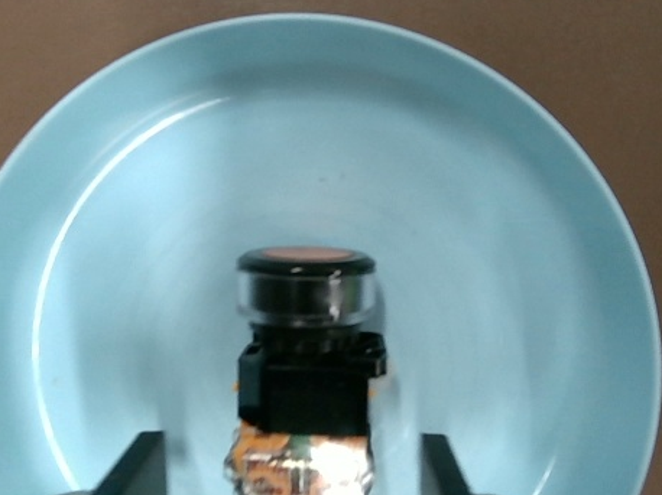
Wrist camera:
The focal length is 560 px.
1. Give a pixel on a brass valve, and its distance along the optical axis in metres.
The camera can't see the brass valve from here.
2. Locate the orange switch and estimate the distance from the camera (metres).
(x=299, y=380), 0.13 meters
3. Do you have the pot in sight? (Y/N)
N
